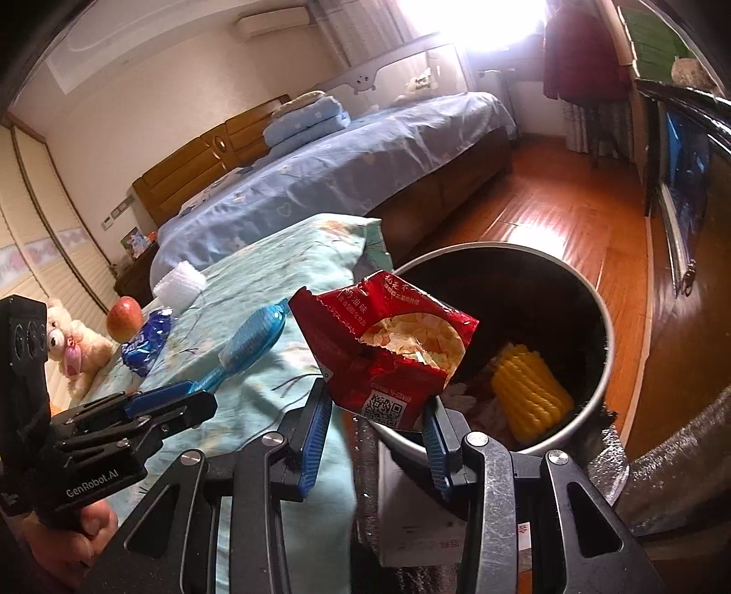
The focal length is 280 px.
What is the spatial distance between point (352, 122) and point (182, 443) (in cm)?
207.5

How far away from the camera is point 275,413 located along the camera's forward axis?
166 millimetres

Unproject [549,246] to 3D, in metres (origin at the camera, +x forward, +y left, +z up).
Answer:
(0.877, -0.665, 0.252)

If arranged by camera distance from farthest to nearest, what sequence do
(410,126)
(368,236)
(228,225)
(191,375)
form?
1. (410,126)
2. (228,225)
3. (368,236)
4. (191,375)

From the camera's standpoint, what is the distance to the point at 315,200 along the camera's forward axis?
685 millimetres

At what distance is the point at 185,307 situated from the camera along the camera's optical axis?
0.368m

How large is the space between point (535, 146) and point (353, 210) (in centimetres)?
183.9

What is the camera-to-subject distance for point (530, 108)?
1.544 m

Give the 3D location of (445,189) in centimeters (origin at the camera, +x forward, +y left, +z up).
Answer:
(104.0, -30.2, 50.6)

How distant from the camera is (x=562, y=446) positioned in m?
0.114

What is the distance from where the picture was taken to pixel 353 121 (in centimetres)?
167.5

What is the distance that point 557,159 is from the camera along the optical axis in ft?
4.525

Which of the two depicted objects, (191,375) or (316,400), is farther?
(191,375)

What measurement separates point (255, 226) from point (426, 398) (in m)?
0.635

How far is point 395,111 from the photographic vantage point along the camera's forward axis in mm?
1387

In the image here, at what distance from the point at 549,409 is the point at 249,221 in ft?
2.202

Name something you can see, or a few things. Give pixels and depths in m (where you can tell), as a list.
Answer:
- red apple (124, 318)
- open red snack bag (384, 352): 0.105 m
- teddy bear (76, 341)
- yellow corn cob (530, 389): 0.184 m
- blue bed (347, 169): 0.717 m
- round black bin (590, 311): 0.167 m

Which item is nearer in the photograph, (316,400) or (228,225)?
(316,400)
